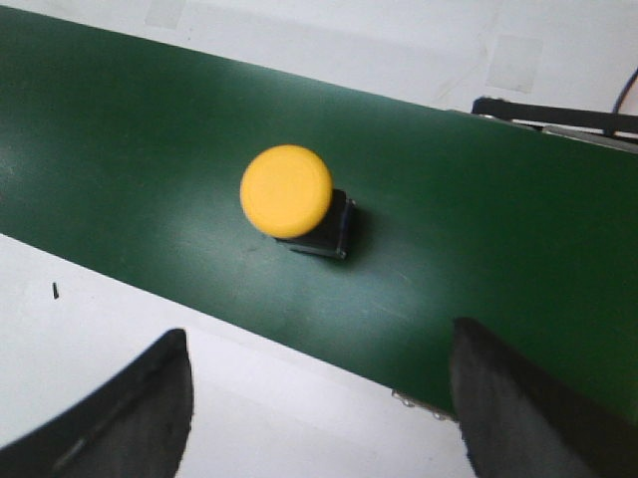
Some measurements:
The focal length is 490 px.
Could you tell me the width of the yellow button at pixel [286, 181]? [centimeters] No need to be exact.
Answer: Close to 3 centimeters.
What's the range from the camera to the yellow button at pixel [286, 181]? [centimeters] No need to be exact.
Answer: The yellow button at pixel [286, 181] sits about 18 centimeters away.
